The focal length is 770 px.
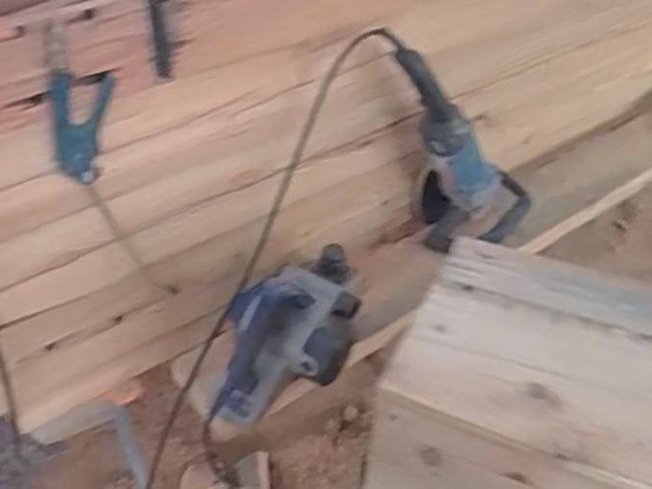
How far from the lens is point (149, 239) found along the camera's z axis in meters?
1.081

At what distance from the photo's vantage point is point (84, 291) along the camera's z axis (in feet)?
3.460

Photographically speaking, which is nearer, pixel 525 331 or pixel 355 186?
pixel 525 331

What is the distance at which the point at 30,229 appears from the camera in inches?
37.76

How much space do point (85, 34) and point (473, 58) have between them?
2.269 ft

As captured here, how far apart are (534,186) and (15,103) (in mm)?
948

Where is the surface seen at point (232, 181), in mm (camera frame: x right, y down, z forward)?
(-135, -91, 1114)

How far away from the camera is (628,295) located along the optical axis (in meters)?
0.804

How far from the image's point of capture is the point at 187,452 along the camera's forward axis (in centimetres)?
159.3

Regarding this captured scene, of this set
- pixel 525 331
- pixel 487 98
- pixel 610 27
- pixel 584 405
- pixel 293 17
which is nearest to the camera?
pixel 584 405

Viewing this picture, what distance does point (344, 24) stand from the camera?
1.101m

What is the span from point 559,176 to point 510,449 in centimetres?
92.4

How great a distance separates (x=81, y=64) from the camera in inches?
35.25

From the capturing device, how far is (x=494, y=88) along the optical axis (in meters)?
1.398

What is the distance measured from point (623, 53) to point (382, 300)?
0.823 metres

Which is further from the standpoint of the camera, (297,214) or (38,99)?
(297,214)

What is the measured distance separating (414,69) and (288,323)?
0.405 m

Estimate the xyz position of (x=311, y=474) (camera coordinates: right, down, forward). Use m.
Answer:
(-0.029, 0.463, 1.556)

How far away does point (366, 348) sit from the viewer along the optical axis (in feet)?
4.012

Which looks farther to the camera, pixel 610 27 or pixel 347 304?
pixel 610 27

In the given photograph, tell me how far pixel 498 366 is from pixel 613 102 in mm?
1106

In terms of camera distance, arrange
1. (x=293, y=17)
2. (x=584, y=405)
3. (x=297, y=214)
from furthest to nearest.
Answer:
(x=297, y=214) > (x=293, y=17) > (x=584, y=405)

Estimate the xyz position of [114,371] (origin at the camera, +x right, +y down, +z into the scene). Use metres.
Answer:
(-0.316, 0.190, 1.155)
